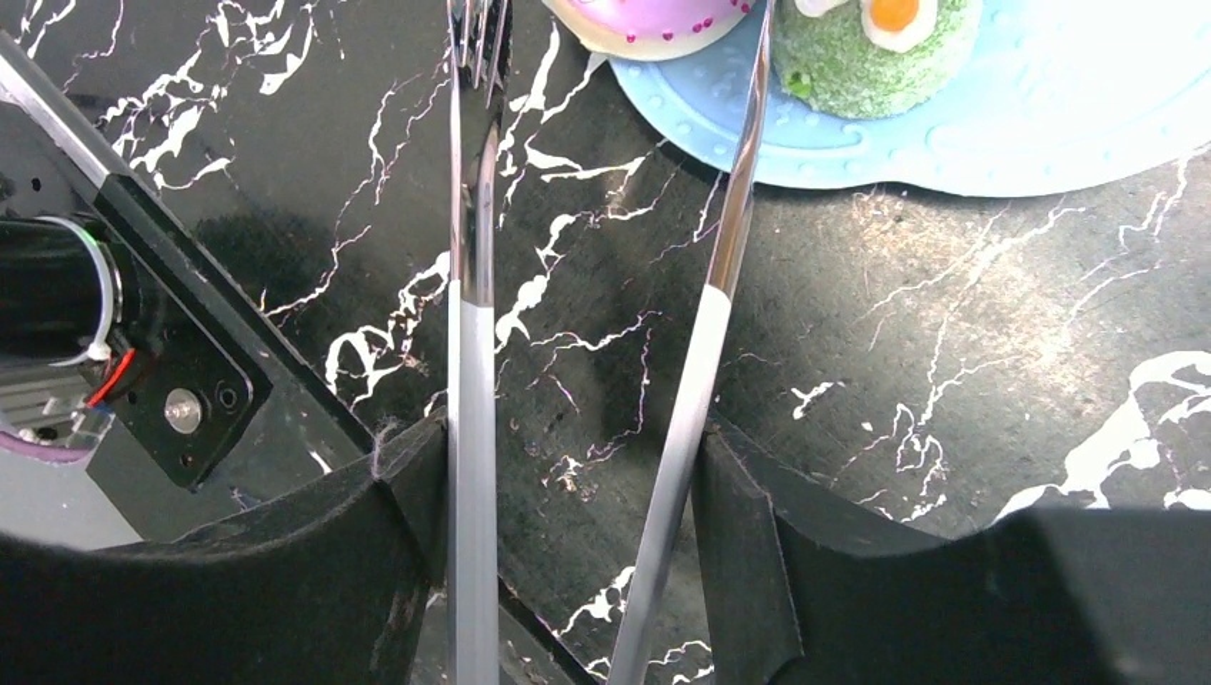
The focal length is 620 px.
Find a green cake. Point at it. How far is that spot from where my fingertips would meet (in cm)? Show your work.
Where the fingertips would meet: pixel (573, 422), depth ≈ 14.9 cm
Green cake: pixel (860, 79), depth ≈ 16.6 cm
Ahead = object depth - fingertip depth = 16.6 - 14.9 = 1.7 cm
Right of the fingertips ≈ 7.6 cm
Down from the fingertips ≈ -9.0 cm
Straight-line distance = √(ahead² + right² + down²) = √(1.7² + 7.6² + (-9.0)²) = 11.9 cm
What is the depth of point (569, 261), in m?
0.218
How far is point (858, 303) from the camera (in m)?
0.192
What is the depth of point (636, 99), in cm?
18.4
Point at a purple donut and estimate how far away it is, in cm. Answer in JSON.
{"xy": [633, 29], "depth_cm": 16.7}
